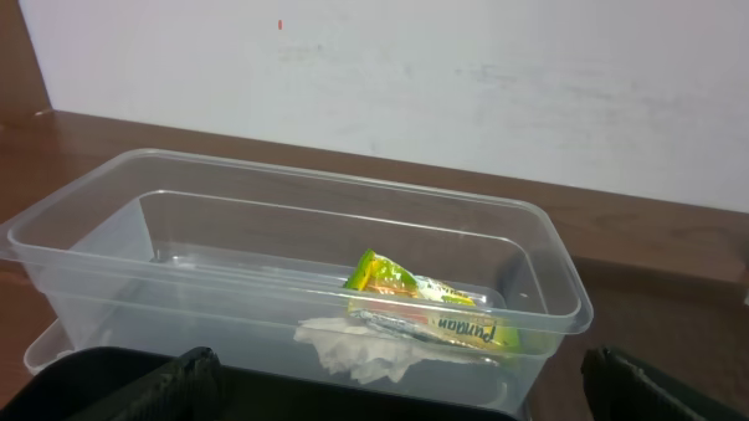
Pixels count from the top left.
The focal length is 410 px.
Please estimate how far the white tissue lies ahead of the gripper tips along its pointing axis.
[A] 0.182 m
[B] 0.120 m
[B] 0.120 m
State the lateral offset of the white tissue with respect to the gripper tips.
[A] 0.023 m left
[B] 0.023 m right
[A] 0.023 m left
